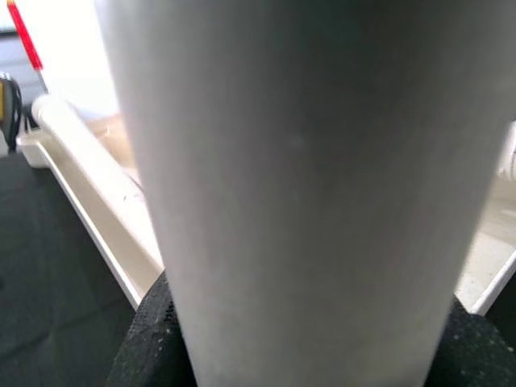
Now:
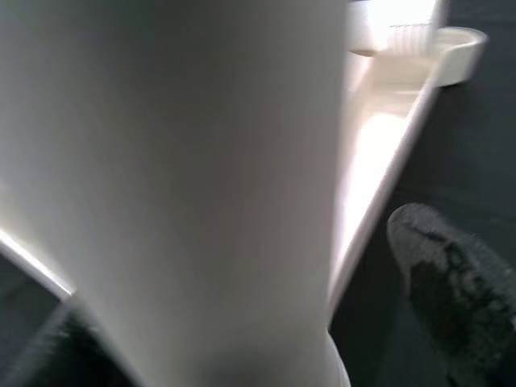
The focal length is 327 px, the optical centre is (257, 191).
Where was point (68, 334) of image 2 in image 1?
on the gripper
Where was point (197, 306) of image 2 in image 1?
out of view
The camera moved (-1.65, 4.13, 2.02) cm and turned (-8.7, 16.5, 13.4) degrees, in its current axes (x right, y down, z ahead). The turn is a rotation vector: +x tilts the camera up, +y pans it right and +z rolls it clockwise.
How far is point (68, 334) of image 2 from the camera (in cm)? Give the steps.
Same point in image 1: it moves with the camera, so can't triangulate
Depth by eye ~ 5.3 cm
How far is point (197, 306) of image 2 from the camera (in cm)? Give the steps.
Same point in image 1: out of view, so can't triangulate
Depth by eye ~ 5.3 cm
